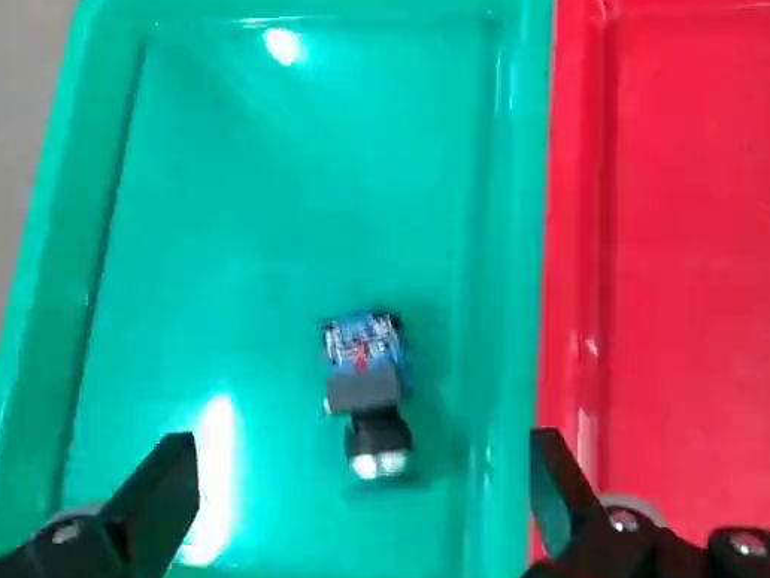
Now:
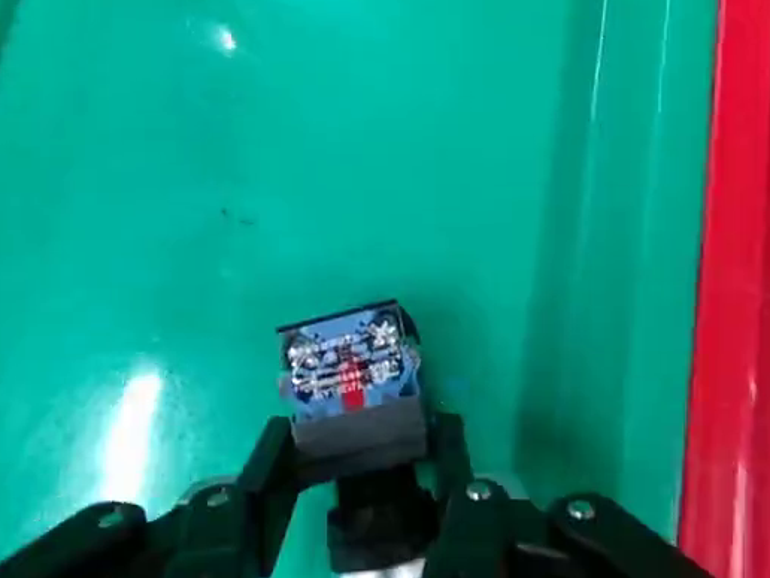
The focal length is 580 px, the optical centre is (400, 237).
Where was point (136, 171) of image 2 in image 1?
[211, 255]
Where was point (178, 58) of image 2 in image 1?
[229, 180]
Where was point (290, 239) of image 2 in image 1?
[308, 291]
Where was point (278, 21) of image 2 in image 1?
[289, 150]
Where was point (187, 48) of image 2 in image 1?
[234, 173]
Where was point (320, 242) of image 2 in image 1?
[326, 292]
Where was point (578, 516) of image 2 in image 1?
on the gripper
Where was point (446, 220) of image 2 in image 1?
[402, 271]
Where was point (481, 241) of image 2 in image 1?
[424, 283]
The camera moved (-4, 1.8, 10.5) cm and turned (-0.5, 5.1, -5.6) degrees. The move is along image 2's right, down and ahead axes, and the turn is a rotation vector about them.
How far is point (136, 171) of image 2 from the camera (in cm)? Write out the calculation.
In image 1: (211, 255)
Lens distortion: small
Corrected for the turn = (211, 255) rotated by (0.5, -5.1, 5.6) degrees = (151, 229)
Parallax in y = 229 − 171 = 58 px
Pixels from centre = 229 − 237 = -8 px
Depth = (focal length × move down − pixels from centre × move ahead) ÷ parallax = (580 × 1.8 − (-8) × 10.5) ÷ 58 = (1044 − (-84)) ÷ 58 = 1128 ÷ 58 = 19.4 cm
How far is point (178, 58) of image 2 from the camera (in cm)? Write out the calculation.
In image 1: (229, 180)
Lens distortion: small
Corrected for the turn = (229, 180) rotated by (0.5, -5.1, 5.6) degrees = (178, 154)
Parallax in y = 154 − 58 = 96 px
Pixels from centre = 154 − 237 = -83 px
Depth = (focal length × move down − pixels from centre × move ahead) ÷ parallax = (580 × 1.8 − (-83) × 10.5) ÷ 96 = (1044 − (-871.5)) ÷ 96 = 1915.5 ÷ 96 = 20.0 cm
